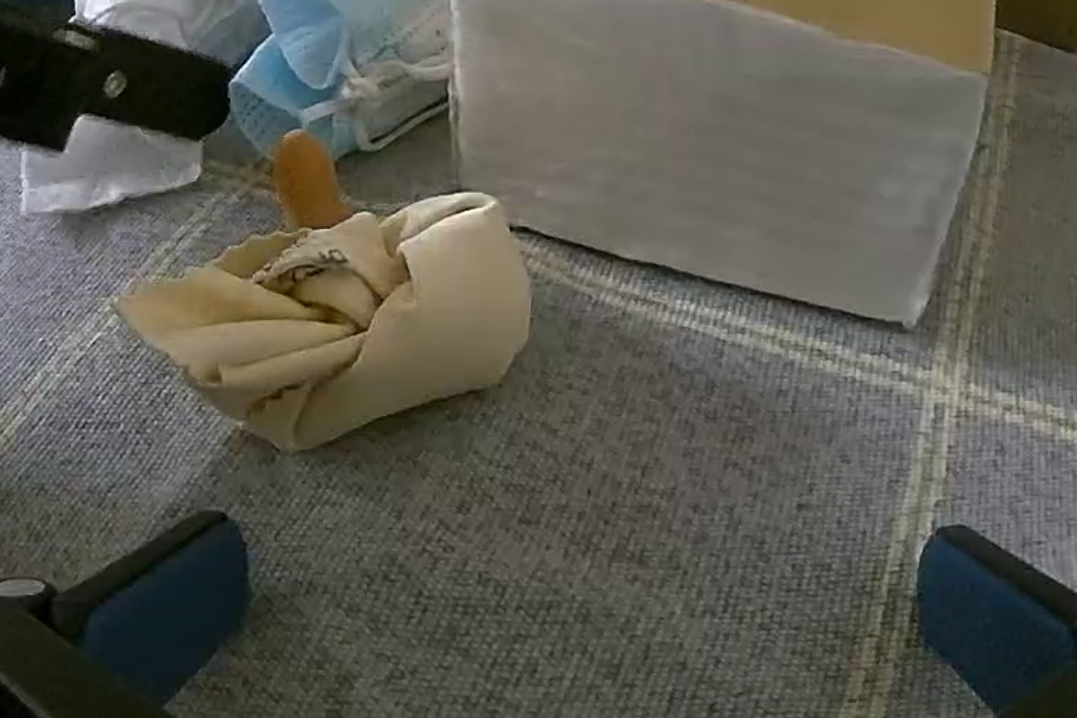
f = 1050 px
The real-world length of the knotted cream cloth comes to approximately 5.4 cm.
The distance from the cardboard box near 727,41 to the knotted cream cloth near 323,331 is 7.9 cm.
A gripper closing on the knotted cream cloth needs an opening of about 3.2 cm.
